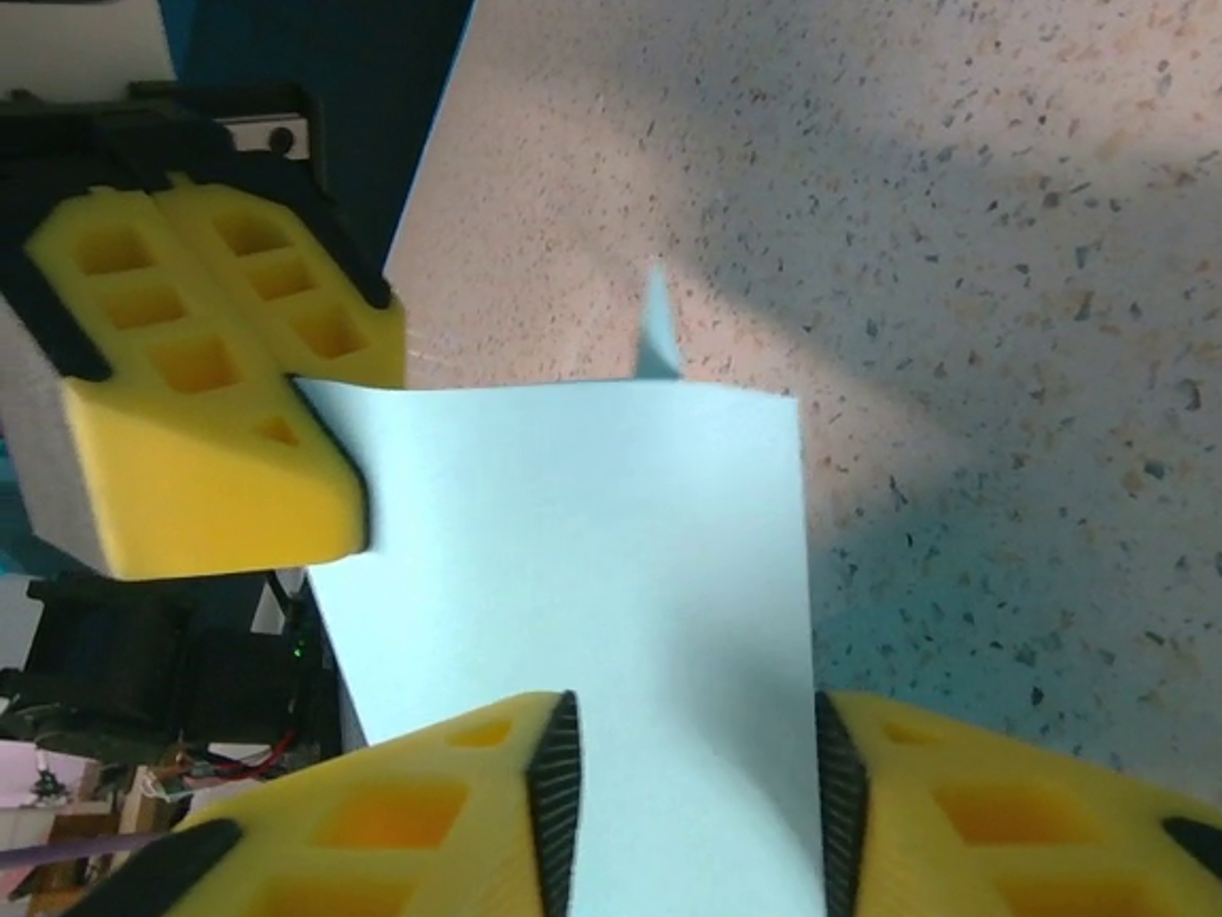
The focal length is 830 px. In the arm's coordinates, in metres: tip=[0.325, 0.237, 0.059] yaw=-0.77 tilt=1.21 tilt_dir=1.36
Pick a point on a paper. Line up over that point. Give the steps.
Paper: at (595, 546)
Going straight down, the gripper lands at: (695, 733)
Offset right in the picture ≈ 0.000 m
Offset up in the picture ≈ 0.020 m
Picture right, in the arm's axes = (cos(yaw), sin(yaw)) = (cos(-0.77), sin(-0.77)) = (0.718, -0.696)
Picture up, in the arm's axes = (-sin(yaw), cos(yaw)) = (0.696, 0.718)
Move = offset right · picture right + offset up · picture up = 0.000 · (0.718, -0.696) + 0.020 · (0.696, 0.718) = (0.014, 0.014) m
Target = tip + move = (0.325, 0.237) + (0.014, 0.014) = (0.339, 0.251) m
Length of the move = √(0.014² + 0.014²) = 0.01980 m
Already lined up (within 0.02 m)? 0.01980 < 0.02, so yes
